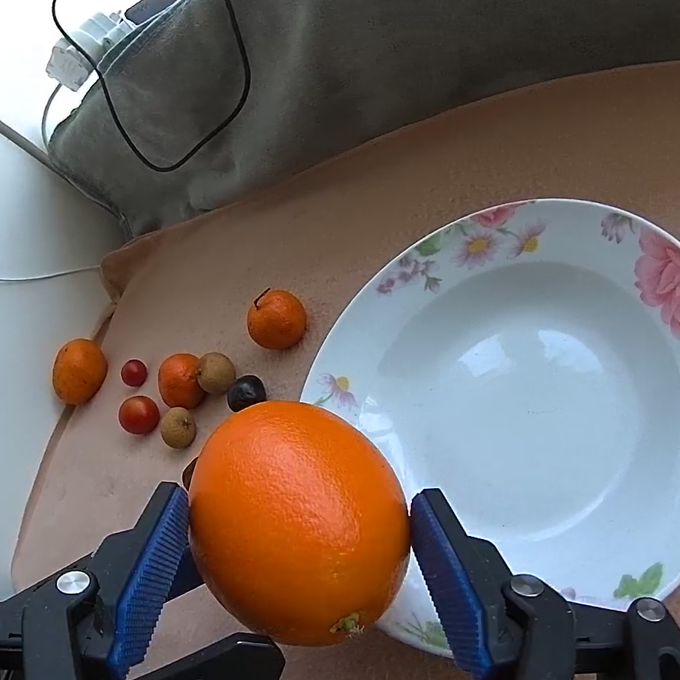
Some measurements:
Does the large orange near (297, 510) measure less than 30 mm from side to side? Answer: no
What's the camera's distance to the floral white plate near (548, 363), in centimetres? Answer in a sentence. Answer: The camera sees the floral white plate near (548, 363) at a depth of 16.1 cm.
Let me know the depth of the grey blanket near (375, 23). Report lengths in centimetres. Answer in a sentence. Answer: Along the camera's viewing axis, the grey blanket near (375, 23) is 20.7 cm out.
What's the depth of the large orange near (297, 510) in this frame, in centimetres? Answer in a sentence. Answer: Seen from the camera, the large orange near (297, 510) lies at a depth of 10.3 cm.
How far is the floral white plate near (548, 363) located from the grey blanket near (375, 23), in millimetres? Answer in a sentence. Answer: Between the floral white plate near (548, 363) and the grey blanket near (375, 23), the distance is 217 mm.
